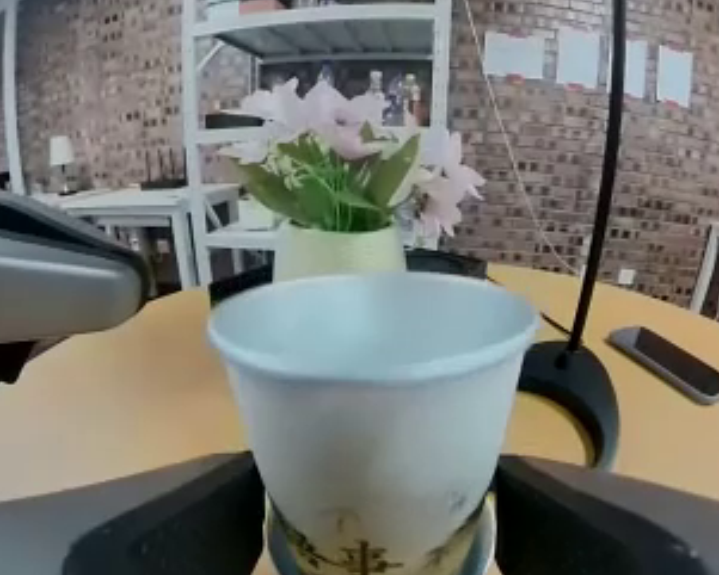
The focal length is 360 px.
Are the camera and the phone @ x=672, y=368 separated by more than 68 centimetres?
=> No
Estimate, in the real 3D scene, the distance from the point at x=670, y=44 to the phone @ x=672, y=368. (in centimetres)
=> 201.0 centimetres
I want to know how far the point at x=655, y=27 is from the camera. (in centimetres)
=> 121.1 centimetres
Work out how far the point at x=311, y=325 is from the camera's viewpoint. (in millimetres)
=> 99 millimetres
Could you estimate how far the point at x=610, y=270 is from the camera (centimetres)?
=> 171.0 centimetres
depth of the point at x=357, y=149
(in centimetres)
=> 26.9 centimetres
